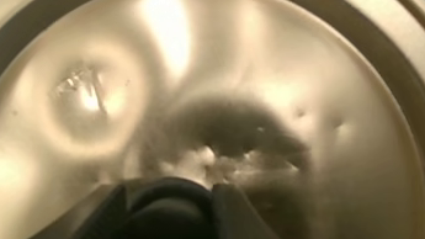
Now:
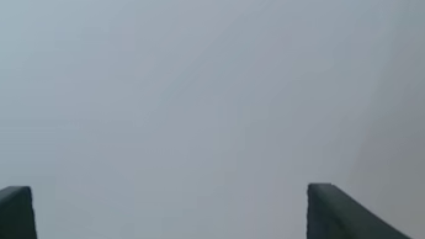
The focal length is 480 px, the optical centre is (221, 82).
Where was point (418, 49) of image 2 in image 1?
out of view
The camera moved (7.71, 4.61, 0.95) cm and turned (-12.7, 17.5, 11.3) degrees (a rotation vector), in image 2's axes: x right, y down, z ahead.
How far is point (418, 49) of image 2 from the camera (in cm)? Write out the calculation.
Same point in image 1: out of view, so can't triangulate
Estimated depth ≈ 53.5 cm
